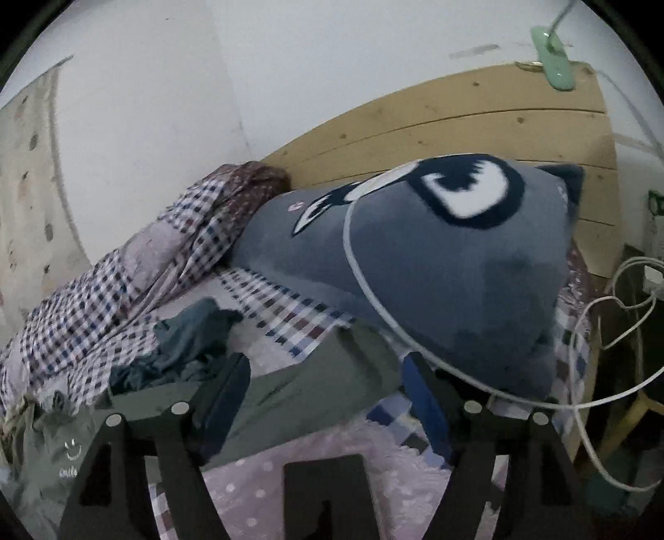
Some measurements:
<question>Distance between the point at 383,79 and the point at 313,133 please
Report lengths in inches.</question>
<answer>About 12.4 inches.</answer>
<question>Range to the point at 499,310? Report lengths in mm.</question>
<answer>About 186 millimetres.</answer>
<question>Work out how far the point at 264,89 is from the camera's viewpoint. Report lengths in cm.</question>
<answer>About 87.6 centimetres.</answer>
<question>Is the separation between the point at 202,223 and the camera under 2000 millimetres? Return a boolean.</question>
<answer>True</answer>
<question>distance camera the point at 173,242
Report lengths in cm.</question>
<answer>About 74.3 centimetres.</answer>
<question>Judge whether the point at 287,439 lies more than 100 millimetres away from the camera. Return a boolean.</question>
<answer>True</answer>
